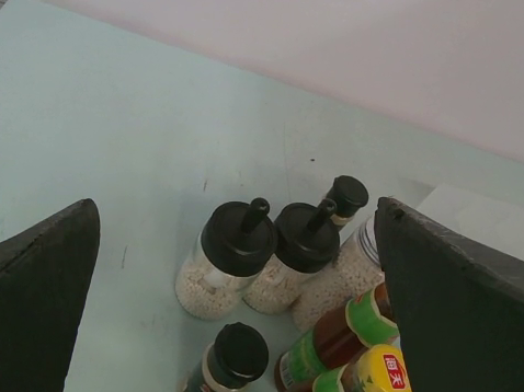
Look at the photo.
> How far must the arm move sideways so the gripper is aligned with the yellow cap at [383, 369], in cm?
The side offset from the fingertips to the yellow cap at [383, 369] works out to 8.0 centimetres to the right.
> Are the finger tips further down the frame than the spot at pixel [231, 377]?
No.
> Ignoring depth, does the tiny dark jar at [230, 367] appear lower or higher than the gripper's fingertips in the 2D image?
The tiny dark jar at [230, 367] is lower in the 2D image.
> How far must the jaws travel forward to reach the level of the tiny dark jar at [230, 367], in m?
The tiny dark jar at [230, 367] lies ahead of the gripper tips, along the gripper axis, by 0.008 metres.
